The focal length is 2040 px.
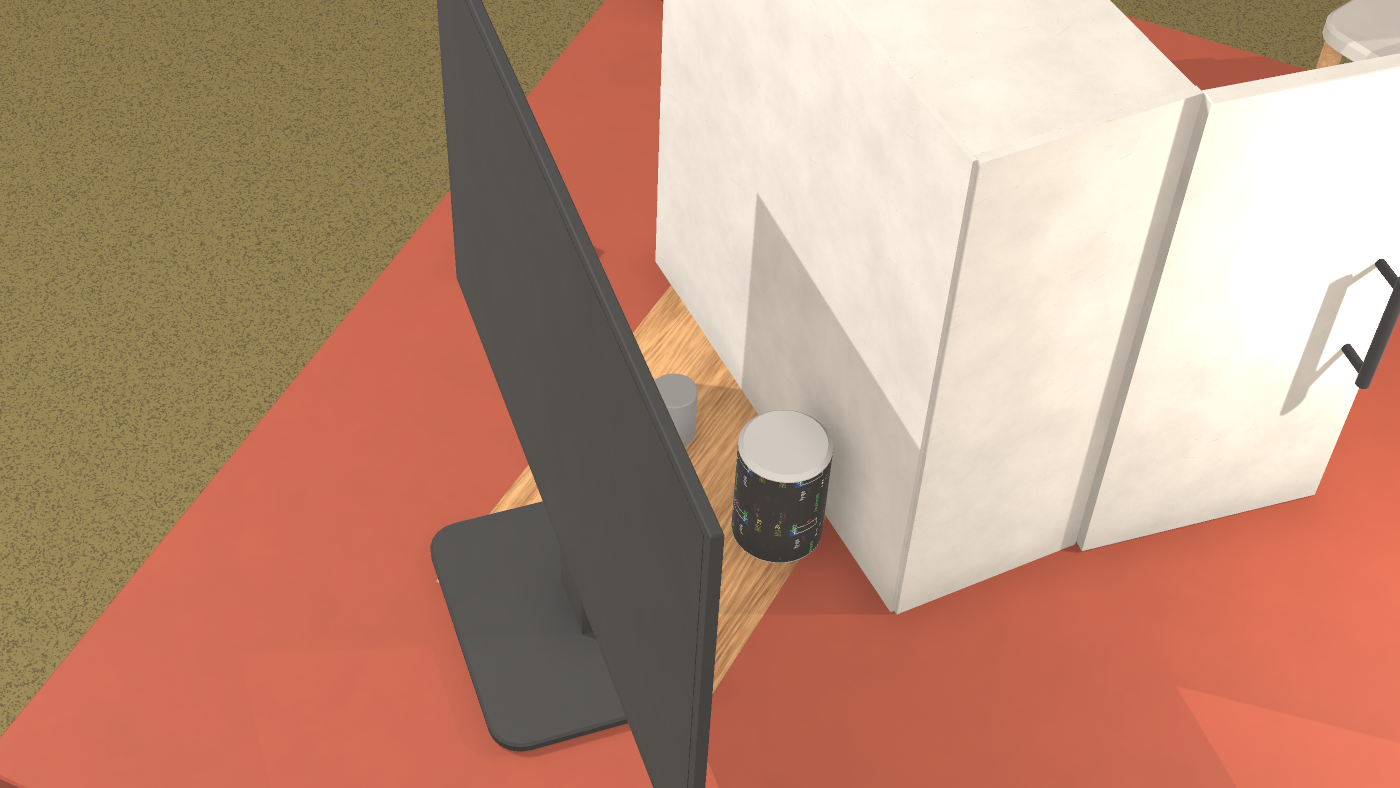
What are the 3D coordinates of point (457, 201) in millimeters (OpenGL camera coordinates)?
(-191, 152, -1605)

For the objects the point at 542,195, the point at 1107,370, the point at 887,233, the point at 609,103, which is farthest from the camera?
the point at 609,103

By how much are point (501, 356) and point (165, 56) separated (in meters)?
1.955

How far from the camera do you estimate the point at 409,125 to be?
3.224 m

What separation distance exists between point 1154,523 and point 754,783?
1.339ft

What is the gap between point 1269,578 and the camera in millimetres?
1646

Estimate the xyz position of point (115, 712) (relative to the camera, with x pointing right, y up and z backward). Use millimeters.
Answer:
(-437, -238, -1520)

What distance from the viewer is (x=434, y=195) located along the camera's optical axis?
311.8 centimetres

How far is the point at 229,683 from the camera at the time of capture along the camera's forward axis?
1541 mm

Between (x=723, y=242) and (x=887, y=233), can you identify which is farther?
(x=723, y=242)

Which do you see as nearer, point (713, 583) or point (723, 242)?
point (713, 583)

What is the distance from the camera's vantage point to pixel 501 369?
1.586 metres

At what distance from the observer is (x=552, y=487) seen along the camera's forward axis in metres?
1.488

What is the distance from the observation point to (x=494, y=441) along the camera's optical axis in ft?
5.617

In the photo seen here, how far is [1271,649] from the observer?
1599 millimetres

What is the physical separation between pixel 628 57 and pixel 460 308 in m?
0.387

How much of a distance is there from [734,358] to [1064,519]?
0.319m
